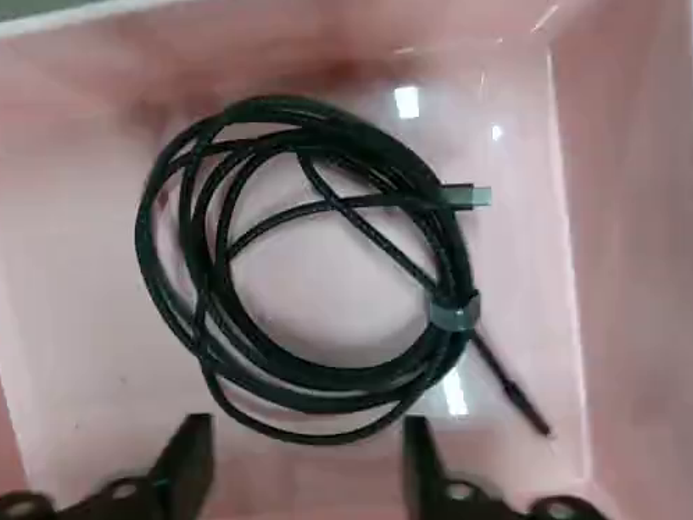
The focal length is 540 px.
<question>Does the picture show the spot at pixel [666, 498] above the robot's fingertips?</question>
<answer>no</answer>
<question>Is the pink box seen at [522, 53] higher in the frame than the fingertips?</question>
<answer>yes</answer>
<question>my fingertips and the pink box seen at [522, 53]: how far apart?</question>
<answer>18.8 centimeters</answer>
